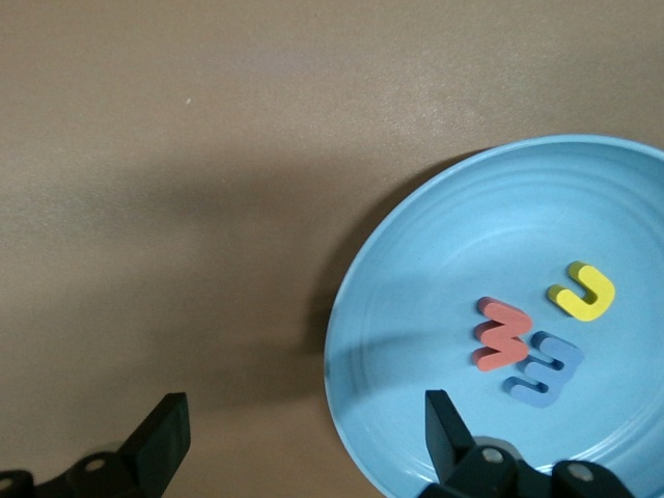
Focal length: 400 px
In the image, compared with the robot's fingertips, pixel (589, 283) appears higher.
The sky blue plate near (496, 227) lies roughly 0.112 m from the fingertips.
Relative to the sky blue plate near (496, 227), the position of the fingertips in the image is lower.
